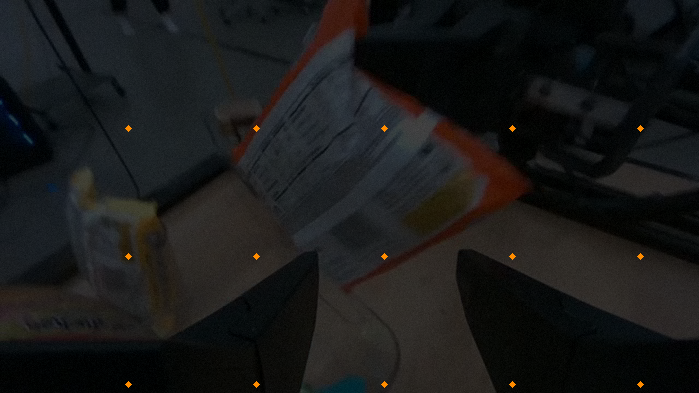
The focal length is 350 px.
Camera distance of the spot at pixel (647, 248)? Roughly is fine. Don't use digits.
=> Four hundred twenty-four millimetres
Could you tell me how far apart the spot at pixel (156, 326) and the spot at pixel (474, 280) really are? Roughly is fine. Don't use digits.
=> Three hundred fifty-three millimetres
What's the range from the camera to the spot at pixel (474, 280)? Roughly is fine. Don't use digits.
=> Ninety-three millimetres
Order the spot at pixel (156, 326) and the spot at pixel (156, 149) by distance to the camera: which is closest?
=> The spot at pixel (156, 326)
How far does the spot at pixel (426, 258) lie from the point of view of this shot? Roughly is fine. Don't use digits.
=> Four hundred eighteen millimetres
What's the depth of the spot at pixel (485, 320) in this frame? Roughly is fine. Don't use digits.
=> Eighty-eight millimetres
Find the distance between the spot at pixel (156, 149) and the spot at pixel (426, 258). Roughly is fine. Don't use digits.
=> Two thousand one hundred five millimetres
